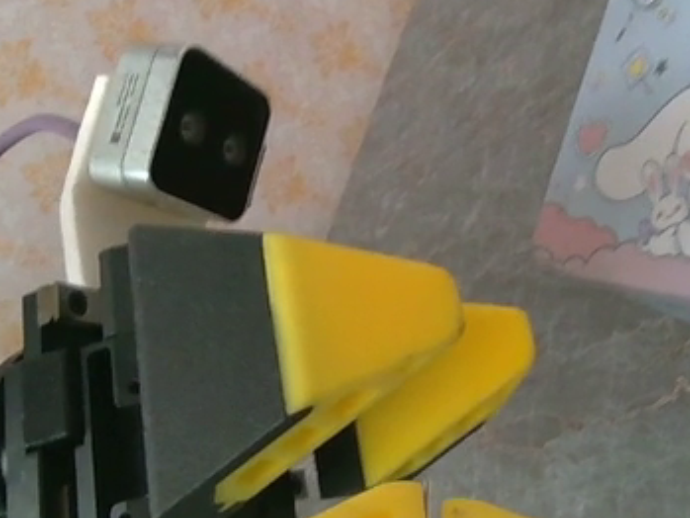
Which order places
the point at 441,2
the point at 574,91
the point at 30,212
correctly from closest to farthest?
the point at 574,91 < the point at 441,2 < the point at 30,212

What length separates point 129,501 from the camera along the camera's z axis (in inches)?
6.35

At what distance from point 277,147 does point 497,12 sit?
286 mm

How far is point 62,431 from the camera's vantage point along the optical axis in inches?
6.57

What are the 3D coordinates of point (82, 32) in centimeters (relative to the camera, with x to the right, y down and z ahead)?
(-22.3, -19.4, 68.8)

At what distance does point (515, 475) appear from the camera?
35.5 cm

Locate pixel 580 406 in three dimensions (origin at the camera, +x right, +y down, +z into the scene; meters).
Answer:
(0.103, 0.065, 0.331)

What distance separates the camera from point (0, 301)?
2.273ft

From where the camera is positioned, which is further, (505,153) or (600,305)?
(505,153)

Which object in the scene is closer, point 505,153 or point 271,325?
point 271,325

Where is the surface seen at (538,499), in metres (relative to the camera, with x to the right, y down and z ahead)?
(0.086, 0.106, 0.336)

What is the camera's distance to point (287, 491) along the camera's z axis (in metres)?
0.210

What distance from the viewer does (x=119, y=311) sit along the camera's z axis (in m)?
0.171

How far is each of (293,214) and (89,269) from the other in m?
0.557

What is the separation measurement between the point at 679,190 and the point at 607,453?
0.448ft

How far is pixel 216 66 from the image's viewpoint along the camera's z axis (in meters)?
0.222

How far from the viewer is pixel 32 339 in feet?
0.599

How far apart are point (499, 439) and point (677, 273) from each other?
191 mm

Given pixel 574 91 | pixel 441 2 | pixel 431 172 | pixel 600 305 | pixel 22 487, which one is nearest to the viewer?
pixel 22 487

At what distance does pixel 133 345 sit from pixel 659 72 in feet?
0.586

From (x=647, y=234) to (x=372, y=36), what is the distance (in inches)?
23.49

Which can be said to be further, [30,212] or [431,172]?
[30,212]

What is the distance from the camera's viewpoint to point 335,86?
76.7cm
